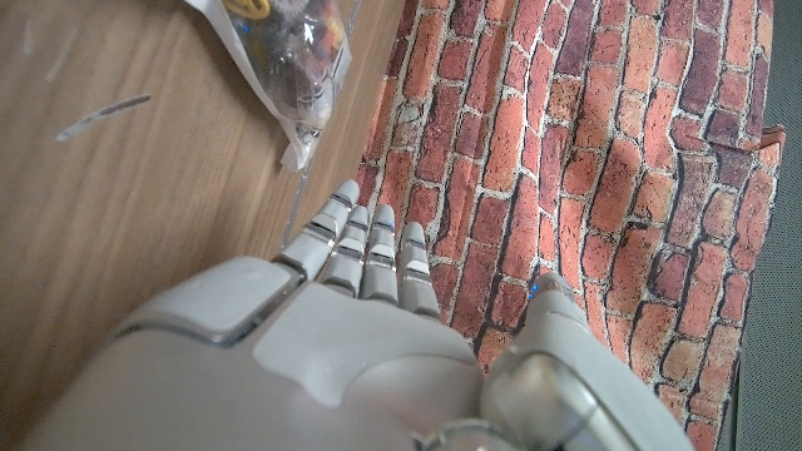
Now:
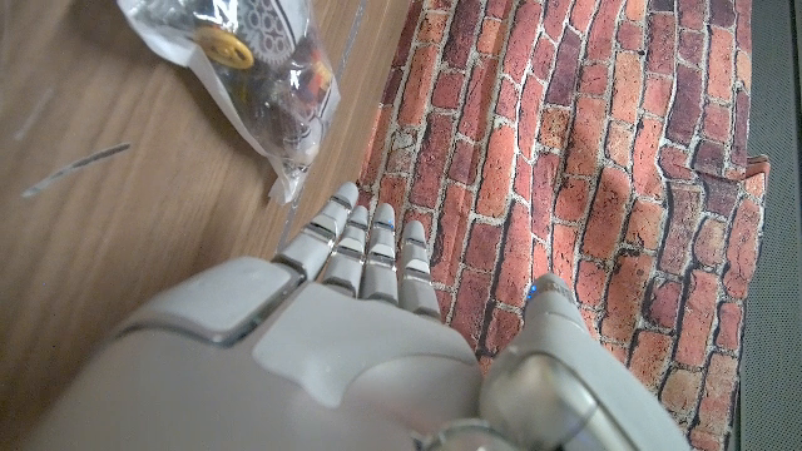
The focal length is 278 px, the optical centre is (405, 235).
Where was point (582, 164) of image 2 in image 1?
[591, 136]
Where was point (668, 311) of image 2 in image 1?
[674, 283]
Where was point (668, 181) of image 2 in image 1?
[680, 152]
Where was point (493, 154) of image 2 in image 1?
[500, 127]
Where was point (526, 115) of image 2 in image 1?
[535, 86]
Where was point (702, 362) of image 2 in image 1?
[705, 333]
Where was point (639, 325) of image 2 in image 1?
[644, 297]
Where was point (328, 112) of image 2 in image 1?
[340, 73]
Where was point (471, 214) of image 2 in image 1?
[479, 188]
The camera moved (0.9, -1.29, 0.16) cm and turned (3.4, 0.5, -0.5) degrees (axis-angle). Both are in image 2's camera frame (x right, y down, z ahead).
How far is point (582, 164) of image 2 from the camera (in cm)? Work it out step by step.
Same point in image 1: (591, 136)
Lens distortion: small
Without the rotation = (591, 136) rotated by (-3.4, -0.5, 0.5) degrees = (585, 156)
Parallax in y = 156 - 164 = -8 px, too small to triangulate
Estimated depth ≈ 59.2 cm
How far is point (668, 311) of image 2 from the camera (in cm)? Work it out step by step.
Same point in image 1: (674, 283)
Lens distortion: small
Without the rotation = (674, 283) rotated by (-3.4, -0.5, 0.5) degrees = (672, 302)
Parallax in y = 302 - 311 = -9 px, too small to triangulate
Estimated depth ≈ 55.3 cm
